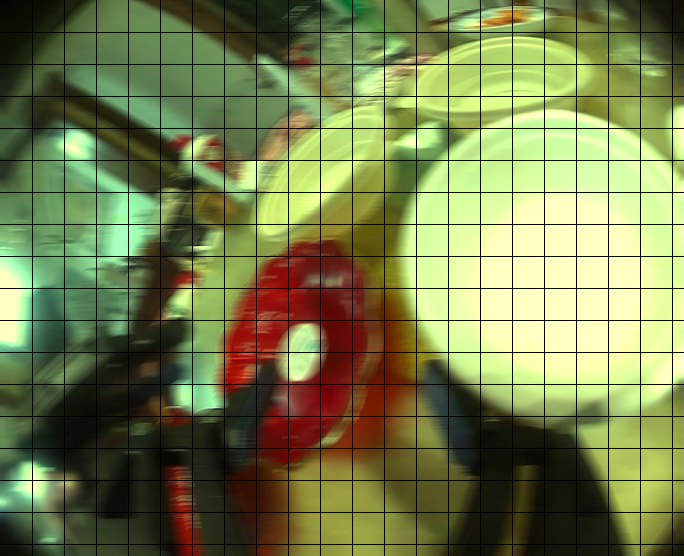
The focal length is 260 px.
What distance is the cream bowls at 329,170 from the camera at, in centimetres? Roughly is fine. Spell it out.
Twenty-six centimetres.
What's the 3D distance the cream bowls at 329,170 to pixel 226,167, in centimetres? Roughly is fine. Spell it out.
Twenty-four centimetres.
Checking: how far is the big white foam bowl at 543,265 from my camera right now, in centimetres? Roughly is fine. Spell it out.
Eleven centimetres.
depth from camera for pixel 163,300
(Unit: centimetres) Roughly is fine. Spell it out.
One hundred six centimetres.
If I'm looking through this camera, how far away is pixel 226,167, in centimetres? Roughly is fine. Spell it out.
Thirty-eight centimetres.
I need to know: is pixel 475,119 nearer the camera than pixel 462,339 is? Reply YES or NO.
NO.
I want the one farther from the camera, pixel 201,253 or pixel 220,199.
Pixel 201,253.
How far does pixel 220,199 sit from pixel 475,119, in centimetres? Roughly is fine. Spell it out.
Forty-four centimetres.
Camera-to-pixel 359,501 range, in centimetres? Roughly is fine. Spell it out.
Fourteen centimetres.
